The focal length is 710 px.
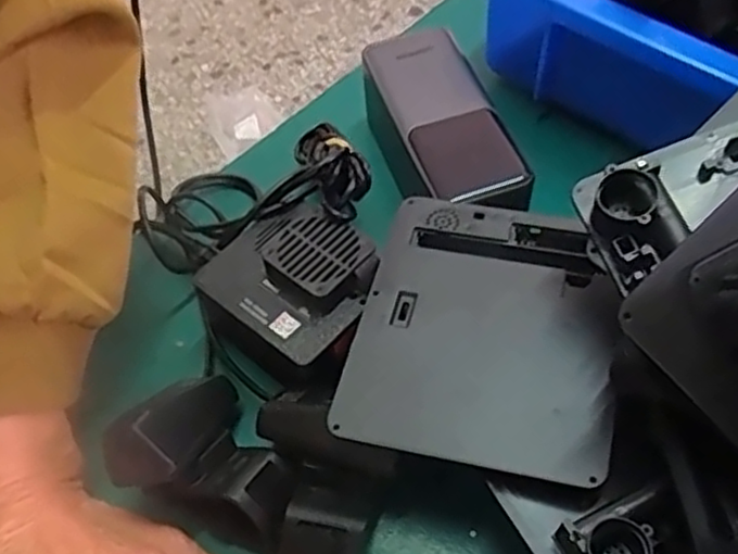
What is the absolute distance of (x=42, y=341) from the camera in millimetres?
307

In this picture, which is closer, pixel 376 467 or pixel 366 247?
pixel 376 467

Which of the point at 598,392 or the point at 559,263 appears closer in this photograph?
the point at 598,392

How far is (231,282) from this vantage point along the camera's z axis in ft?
1.135

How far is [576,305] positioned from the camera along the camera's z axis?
0.313m

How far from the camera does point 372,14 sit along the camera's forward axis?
185.2 cm

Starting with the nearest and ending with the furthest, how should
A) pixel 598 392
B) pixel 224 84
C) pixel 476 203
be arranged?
pixel 598 392 → pixel 476 203 → pixel 224 84

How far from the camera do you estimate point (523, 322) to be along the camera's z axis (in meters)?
0.310

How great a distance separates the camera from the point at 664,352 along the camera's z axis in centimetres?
23.1

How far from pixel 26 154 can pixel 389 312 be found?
16.0 cm

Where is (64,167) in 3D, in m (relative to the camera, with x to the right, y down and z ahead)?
(-0.124, -0.042, 0.308)

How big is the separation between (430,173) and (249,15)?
165.4 centimetres

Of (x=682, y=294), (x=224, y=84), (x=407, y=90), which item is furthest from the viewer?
(x=224, y=84)

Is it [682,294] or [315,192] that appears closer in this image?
[682,294]

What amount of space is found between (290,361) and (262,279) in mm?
47

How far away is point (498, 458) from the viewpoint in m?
0.267

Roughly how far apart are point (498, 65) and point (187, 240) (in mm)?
219

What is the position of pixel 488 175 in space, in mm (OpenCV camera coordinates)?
(60, -47, 368)

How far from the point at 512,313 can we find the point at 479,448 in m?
0.069

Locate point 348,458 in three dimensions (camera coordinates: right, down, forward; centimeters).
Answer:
(-0.9, 7.8, 29.5)

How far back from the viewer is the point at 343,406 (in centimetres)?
28.5

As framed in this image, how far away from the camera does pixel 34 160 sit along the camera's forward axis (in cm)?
30.3
